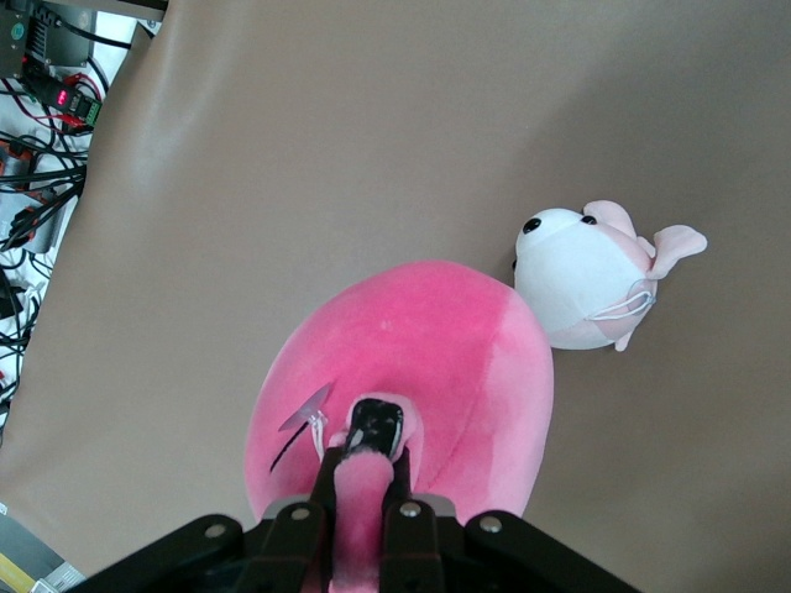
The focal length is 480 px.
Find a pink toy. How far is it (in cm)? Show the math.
Pixel: (586, 272)
Endpoints: (534, 217), (649, 308)
Size in pixels = √((649 - 534)² + (308 - 217)²) = 147 px
Real size ≈ 10.5 cm
Distance = focal length × real size / size in pixels = 480 × 10.5 / 147 = 34.3 cm
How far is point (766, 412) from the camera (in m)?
0.486
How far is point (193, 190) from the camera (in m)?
0.597
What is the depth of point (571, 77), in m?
0.427
